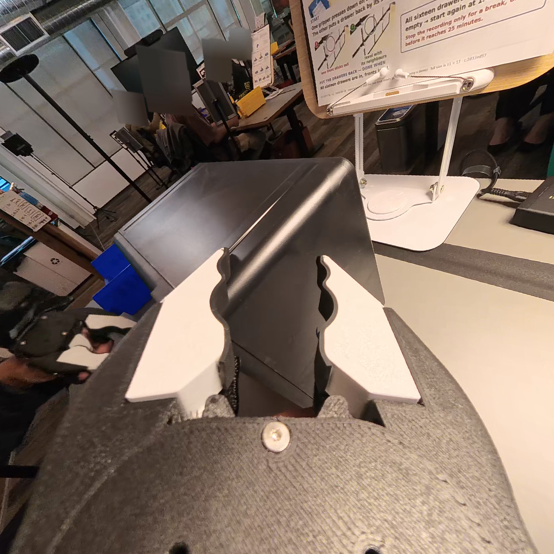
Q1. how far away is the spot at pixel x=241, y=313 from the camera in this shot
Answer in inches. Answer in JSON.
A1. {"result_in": 5.5}

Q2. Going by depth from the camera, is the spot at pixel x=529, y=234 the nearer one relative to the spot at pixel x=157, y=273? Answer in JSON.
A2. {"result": false}

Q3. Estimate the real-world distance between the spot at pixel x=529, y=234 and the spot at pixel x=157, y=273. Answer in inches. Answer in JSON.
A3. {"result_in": 16.5}

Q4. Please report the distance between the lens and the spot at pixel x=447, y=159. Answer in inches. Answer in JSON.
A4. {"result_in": 13.2}

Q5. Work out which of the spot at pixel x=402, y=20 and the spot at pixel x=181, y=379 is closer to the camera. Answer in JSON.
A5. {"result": "spot at pixel x=181, y=379"}

